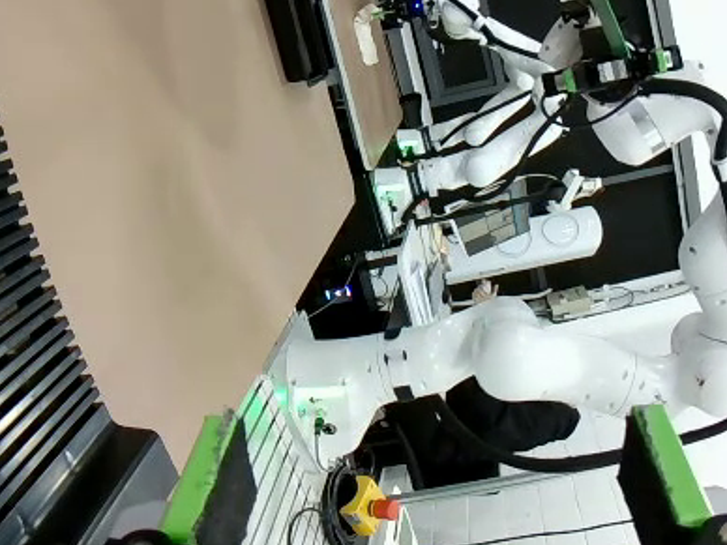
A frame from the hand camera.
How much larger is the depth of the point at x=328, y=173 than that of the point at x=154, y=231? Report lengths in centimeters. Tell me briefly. From the viewpoint, the point at x=328, y=173 is farther than the point at x=154, y=231 by approximately 52.5cm.
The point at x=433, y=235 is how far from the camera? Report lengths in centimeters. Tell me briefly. The distance from the camera to the point at x=433, y=235 is 286.6cm.
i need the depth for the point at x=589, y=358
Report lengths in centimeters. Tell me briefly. Looking through the camera, the point at x=589, y=358 is about 92.9cm away.
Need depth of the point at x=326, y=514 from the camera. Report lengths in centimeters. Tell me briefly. The camera sees the point at x=326, y=514 at a depth of 104.3cm.
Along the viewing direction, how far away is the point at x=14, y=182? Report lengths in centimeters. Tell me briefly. The distance between the lens and the point at x=14, y=182 is 28.4cm.
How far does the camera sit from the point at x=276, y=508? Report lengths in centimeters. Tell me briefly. Along the camera's viewing axis, the point at x=276, y=508 is 88.0cm out.
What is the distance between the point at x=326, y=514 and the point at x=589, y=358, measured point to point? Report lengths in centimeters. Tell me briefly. distance from the point at x=326, y=514 to the point at x=589, y=358 is roughly 47.8cm
